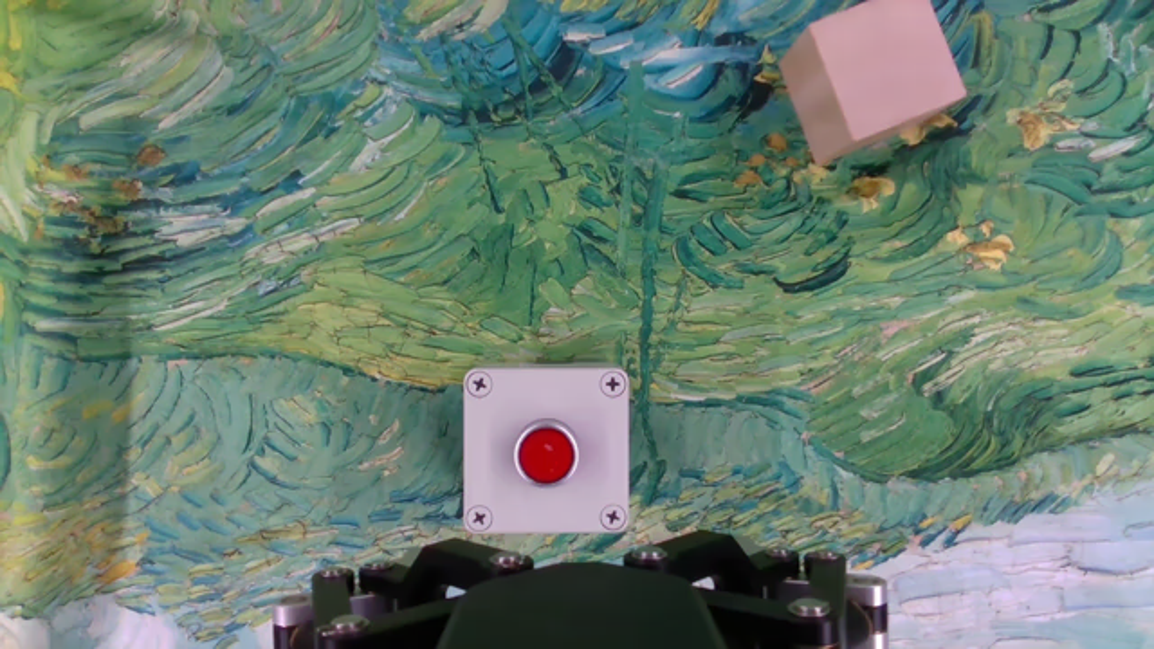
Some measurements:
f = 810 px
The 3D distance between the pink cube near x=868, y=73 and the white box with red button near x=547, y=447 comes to 230 mm.
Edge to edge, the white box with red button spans 74 mm.
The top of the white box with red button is 91 mm above the tabletop.
